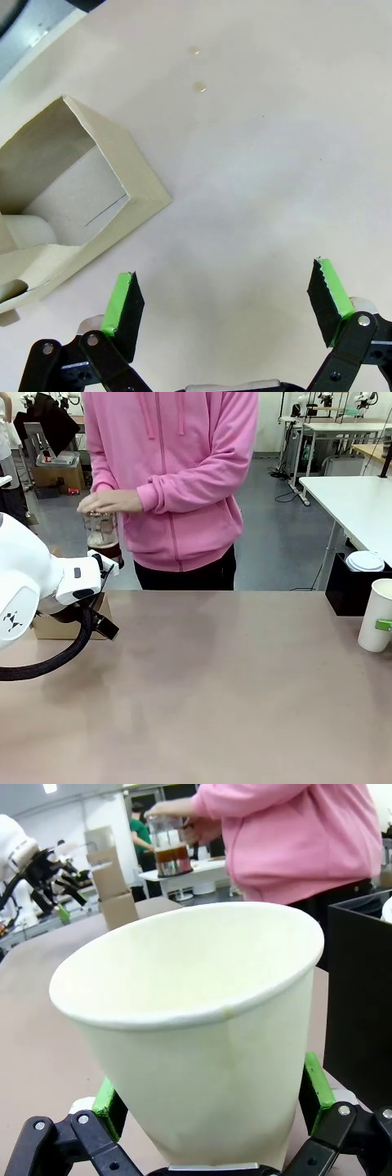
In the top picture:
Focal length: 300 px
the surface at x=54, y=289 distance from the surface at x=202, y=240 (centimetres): 16.0
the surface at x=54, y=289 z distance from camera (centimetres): 26.4
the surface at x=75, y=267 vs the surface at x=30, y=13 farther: surface at x=30, y=13
